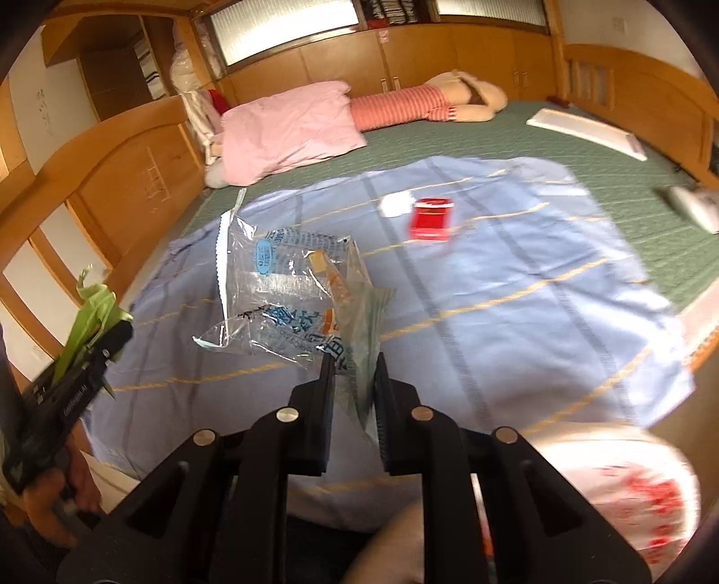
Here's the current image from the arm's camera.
The additional distance from the camera to the spot at column 490, row 157, beyond the small white crumpled wad at column 395, row 205, is 4.9 inches.
The camera's distance to the flat red cardboard packet at column 431, row 220 comes out to 16.3 inches.
Of the spot at column 474, row 213 and the spot at column 188, row 265, the lower depth value goes to the spot at column 474, row 213.
Comparing how far the spot at column 488, row 115 and the spot at column 577, row 183 are from the camera, the farther is the spot at column 488, row 115.
Of the spot at column 261, row 359 and the spot at column 419, row 185, the one in front from the camera's view is the spot at column 261, row 359.
In the real scene, the spot at column 261, row 359 and the small white crumpled wad at column 395, row 205 are separated by 13.1 inches, point to point.
A straight line from the flat red cardboard packet at column 431, row 220 to the spot at column 490, row 157 would be 14.7 inches long.
